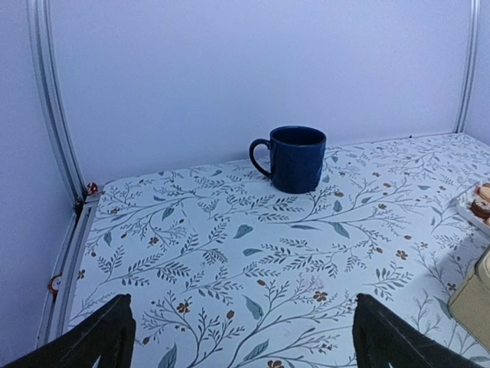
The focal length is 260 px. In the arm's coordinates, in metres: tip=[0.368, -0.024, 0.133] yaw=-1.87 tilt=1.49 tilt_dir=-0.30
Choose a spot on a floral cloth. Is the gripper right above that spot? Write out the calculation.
Floral cloth: pixel (243, 274)
Going straight down, the gripper lands: below the image
Error right in the image ≈ -0.003 m
Error up in the image ≈ 0.130 m
Image right, in the arm's axes = (cos(yaw), sin(yaw)) = (cos(-1.87), sin(-1.87)) = (-0.295, -0.956)
Image up, in the arm's axes = (-sin(yaw), cos(yaw)) = (0.956, -0.295)
Move = error right × image right + error up × image up = -0.003 × (-0.295, -0.956) + 0.130 × (0.956, -0.295) = (0.125, -0.035) m
New position = tip + move = (0.368, -0.024) + (0.125, -0.035) = (0.493, -0.059) m
Length of the move = √(0.125² + (-0.035)²) = 0.130 m
Lined up (within 0.02 m)? 0.130 ≥ 0.02, so no
